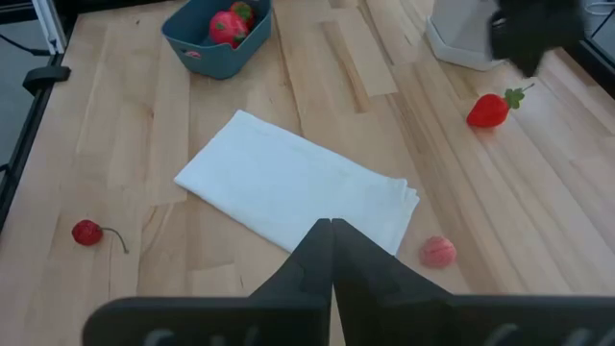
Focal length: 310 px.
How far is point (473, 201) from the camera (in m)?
0.318
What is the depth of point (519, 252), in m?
0.290
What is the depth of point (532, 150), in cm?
34.8
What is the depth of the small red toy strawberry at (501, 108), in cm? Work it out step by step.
Physical size ≈ 2.9 cm
Endpoints: (498, 95), (504, 120)
Apparent size = √((504 - 498)² + (120 - 95)²) = 26 px
Distance from the camera = focal length · physical size / apparent size = 310 · 2.9 / 26 = 34.6 cm
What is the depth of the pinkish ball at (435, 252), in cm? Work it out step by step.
Physical size ≈ 3.0 cm
Endpoints: (420, 252), (455, 252)
Apparent size = 455 - 420 = 35 px
Distance from the camera = focal length · physical size / apparent size = 310 · 3.0 / 35 = 26.6 cm
